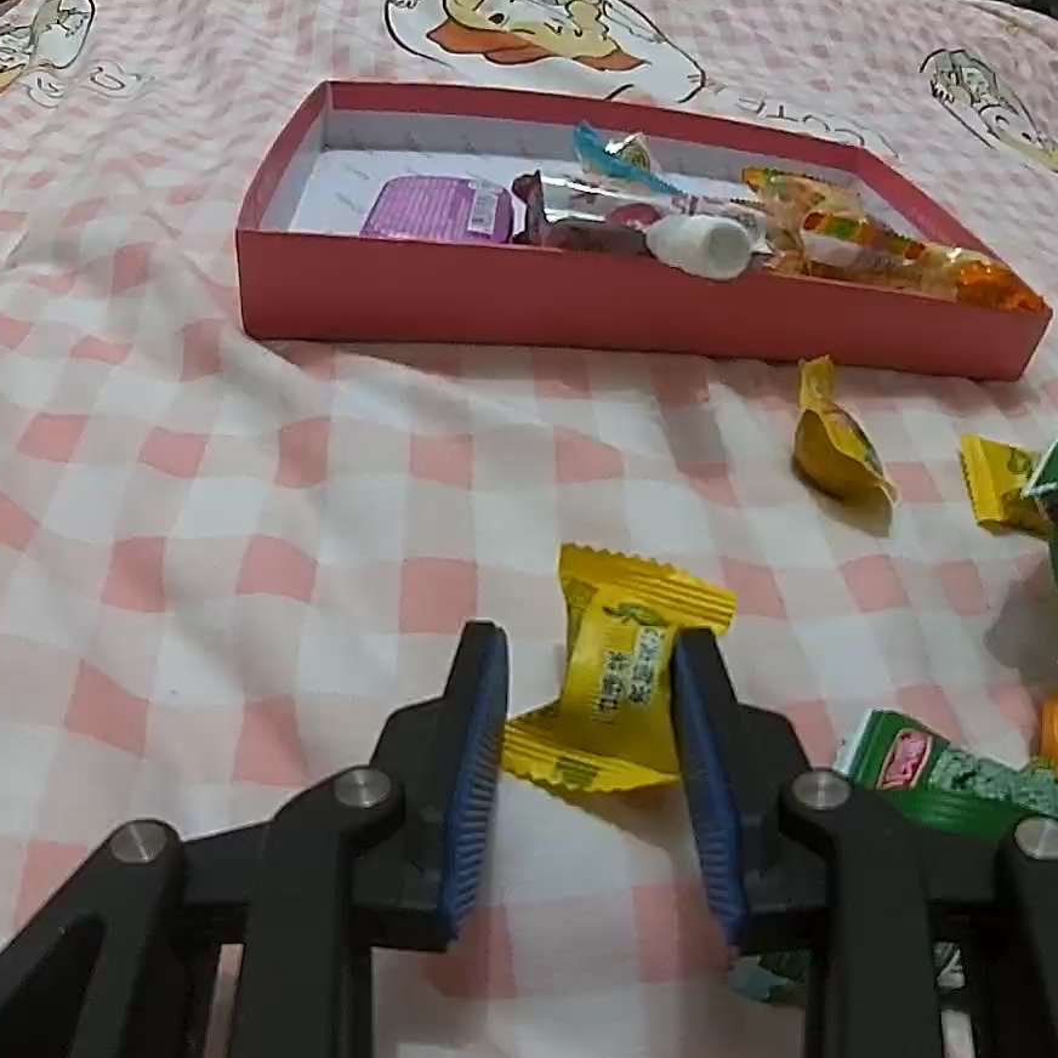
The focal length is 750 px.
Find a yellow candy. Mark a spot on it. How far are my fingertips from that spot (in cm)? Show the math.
Where the fingertips would meet: pixel (576, 648), depth: about 13.1 cm
Yellow candy: pixel (618, 684), depth: about 11.6 cm
Ahead = object depth - fingertip depth = 11.6 - 13.1 = -1.5 cm
Right of the fingertips: about 0.7 cm
Down from the fingertips: about 0.2 cm
Distance = sqrt(ahead^2 + right^2 + down^2) = sqrt((-1.5)^2 + 0.7^2 + 0.2^2) = 1.7 cm
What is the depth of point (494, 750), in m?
0.103
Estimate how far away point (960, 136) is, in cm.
58.7
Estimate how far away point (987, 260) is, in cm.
22.2
